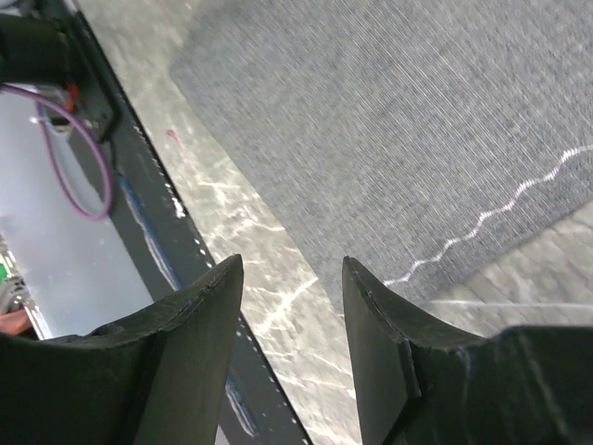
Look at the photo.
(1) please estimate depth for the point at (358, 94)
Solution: The point at (358, 94) sits about 21.7 cm away.
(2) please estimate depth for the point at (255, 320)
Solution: The point at (255, 320) sits about 32.3 cm away.
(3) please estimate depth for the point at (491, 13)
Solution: The point at (491, 13) sits about 17.1 cm away.
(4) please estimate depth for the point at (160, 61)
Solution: The point at (160, 61) sits about 31.2 cm away.
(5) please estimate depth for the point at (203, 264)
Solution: The point at (203, 264) sits about 34.4 cm away.
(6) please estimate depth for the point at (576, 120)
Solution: The point at (576, 120) sits about 16.2 cm away.
